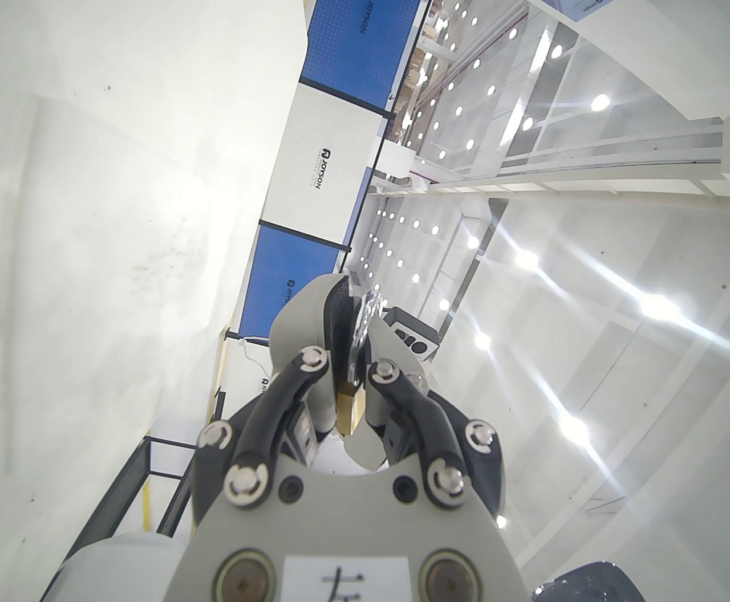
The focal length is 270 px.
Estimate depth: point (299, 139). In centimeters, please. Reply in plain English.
In this image, the depth of point (299, 139) is roughly 263 centimeters.
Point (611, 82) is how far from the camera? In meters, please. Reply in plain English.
Point (611, 82) appears at a camera distance of 3.04 meters.
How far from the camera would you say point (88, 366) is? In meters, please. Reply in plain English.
Point (88, 366) sits 0.18 meters from the camera.
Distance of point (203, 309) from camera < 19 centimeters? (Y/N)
N
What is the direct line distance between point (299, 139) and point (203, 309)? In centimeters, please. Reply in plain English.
As the crow flies, point (299, 139) to point (203, 309) is 277 centimeters.
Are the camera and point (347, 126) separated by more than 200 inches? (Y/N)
N
